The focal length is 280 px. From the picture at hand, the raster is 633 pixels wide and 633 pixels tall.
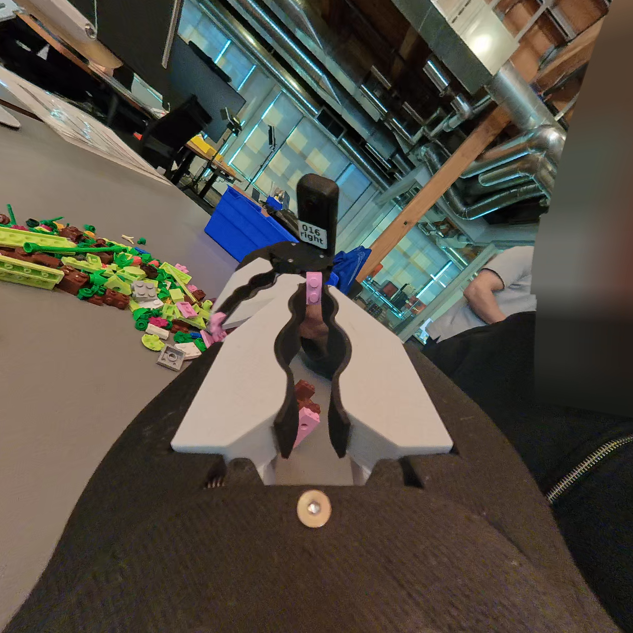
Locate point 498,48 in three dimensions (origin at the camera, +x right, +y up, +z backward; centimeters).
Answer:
(134.2, 197.7, -207.2)

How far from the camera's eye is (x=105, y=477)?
5.9 centimetres

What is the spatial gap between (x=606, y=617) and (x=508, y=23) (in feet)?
12.697

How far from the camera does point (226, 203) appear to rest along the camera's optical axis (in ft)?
1.801

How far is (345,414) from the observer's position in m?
0.071

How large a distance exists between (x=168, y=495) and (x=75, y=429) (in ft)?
0.377

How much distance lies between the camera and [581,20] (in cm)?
220.0

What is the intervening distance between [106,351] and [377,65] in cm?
524.9

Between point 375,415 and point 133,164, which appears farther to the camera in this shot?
point 133,164

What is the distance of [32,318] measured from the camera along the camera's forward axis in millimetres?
162

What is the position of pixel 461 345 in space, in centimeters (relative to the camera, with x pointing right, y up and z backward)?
(21.7, -4.3, -42.1)

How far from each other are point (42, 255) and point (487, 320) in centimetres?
127.9

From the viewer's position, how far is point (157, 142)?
1980mm

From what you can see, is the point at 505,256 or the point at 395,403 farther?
the point at 505,256

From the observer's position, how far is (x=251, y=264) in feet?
0.993

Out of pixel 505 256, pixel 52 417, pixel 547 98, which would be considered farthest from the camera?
pixel 547 98

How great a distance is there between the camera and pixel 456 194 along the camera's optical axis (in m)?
3.821

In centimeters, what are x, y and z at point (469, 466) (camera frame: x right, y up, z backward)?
(3.3, -3.2, -6.1)

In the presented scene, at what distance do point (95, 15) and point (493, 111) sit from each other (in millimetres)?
3400

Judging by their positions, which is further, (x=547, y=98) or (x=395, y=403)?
(x=547, y=98)

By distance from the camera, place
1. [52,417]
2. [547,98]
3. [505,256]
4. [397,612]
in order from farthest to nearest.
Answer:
[547,98], [505,256], [52,417], [397,612]

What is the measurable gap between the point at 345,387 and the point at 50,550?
0.389 ft

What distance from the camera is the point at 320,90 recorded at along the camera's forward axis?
471.6 centimetres
